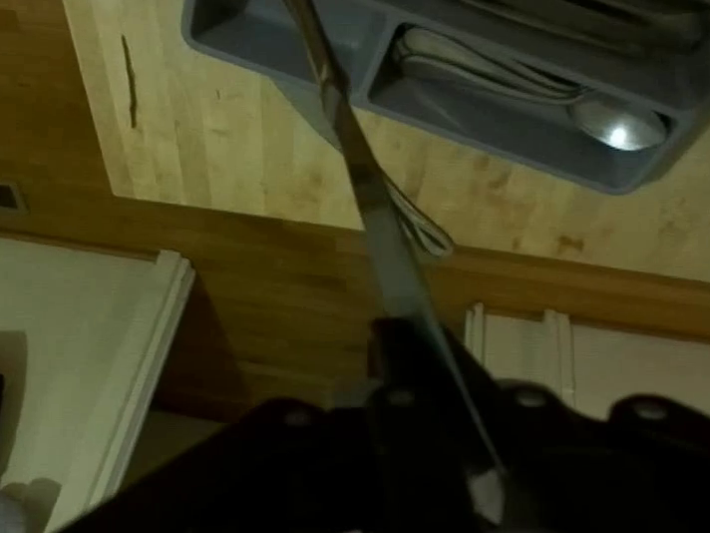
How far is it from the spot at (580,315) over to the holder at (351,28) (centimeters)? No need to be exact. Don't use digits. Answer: one hundred seventy-seven centimetres
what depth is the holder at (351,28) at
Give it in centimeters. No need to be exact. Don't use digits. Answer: forty-eight centimetres
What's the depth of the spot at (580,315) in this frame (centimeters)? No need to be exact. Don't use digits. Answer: two hundred twelve centimetres
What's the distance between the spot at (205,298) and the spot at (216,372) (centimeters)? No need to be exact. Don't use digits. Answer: forty-six centimetres
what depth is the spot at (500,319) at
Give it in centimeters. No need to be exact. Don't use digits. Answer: two hundred twelve centimetres
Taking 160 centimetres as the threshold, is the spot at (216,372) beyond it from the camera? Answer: yes
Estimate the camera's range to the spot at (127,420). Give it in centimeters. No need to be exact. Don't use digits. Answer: one hundred eighty-six centimetres
